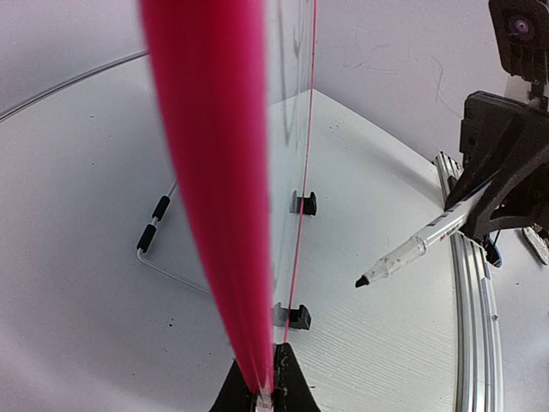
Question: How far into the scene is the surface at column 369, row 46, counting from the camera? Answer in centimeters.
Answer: 60.5 cm.

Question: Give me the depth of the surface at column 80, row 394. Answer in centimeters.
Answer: 15.5 cm.

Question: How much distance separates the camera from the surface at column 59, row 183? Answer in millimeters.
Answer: 266 mm.

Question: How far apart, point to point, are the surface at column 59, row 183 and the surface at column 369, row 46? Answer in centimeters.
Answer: 67.9 cm.

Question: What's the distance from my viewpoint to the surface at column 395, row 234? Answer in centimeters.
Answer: 41.0 cm.

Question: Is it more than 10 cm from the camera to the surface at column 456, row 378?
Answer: Yes.

